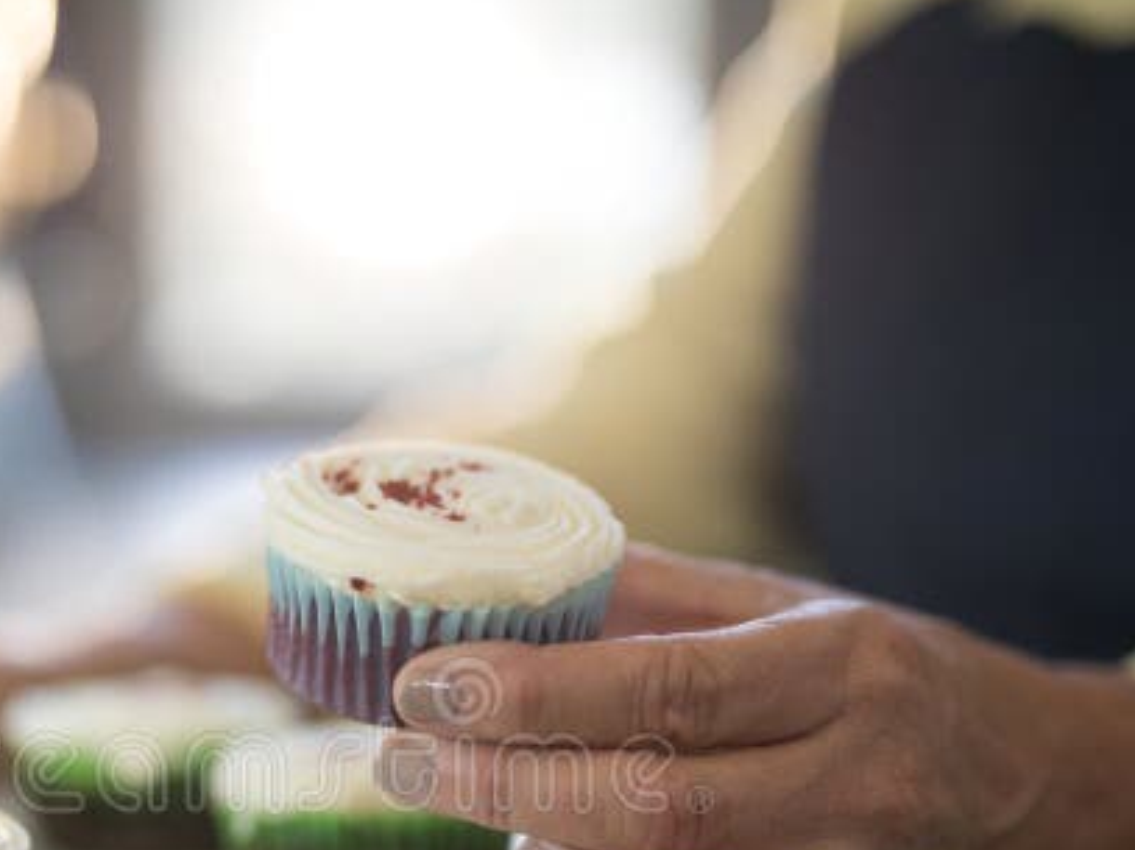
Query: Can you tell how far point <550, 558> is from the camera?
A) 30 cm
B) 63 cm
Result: B
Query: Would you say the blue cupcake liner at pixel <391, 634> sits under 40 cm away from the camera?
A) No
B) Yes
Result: A
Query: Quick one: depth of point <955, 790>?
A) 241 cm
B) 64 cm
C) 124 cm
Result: B
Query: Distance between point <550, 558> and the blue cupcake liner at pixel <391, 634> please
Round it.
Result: 4 cm
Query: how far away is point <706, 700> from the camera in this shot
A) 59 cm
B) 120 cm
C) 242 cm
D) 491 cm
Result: A
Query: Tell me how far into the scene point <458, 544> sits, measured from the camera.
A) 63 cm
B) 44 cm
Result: A
